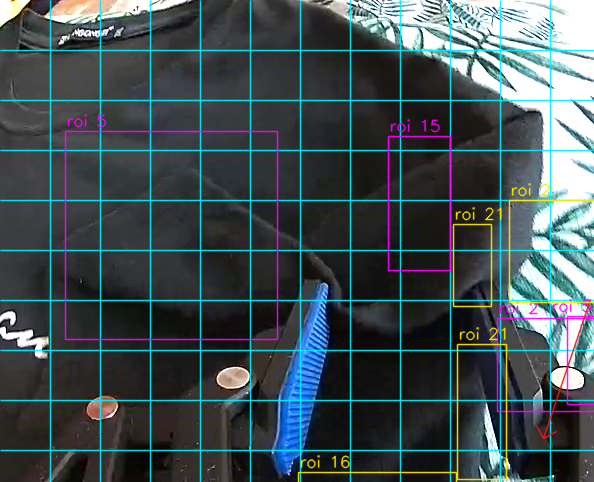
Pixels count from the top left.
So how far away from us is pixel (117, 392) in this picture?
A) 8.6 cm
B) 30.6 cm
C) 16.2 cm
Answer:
C)
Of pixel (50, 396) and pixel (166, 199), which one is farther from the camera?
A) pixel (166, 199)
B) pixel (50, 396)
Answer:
A)
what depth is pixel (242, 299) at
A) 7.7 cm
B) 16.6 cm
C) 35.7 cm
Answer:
B)
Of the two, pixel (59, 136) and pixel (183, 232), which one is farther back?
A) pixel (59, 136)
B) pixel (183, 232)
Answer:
A)
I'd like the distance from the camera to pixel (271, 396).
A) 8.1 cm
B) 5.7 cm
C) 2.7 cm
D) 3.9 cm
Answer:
A)
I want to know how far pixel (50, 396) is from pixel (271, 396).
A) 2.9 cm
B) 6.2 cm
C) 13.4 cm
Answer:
C)
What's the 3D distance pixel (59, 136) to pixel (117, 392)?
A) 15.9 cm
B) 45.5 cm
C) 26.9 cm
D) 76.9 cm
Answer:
A)
